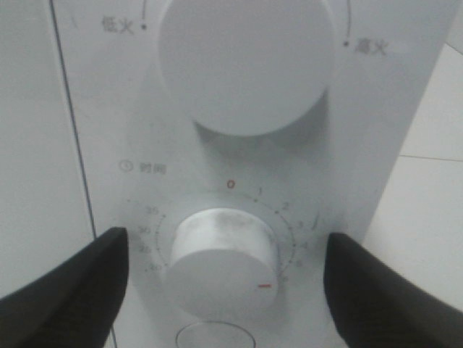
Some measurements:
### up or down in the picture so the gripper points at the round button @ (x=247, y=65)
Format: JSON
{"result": "up"}

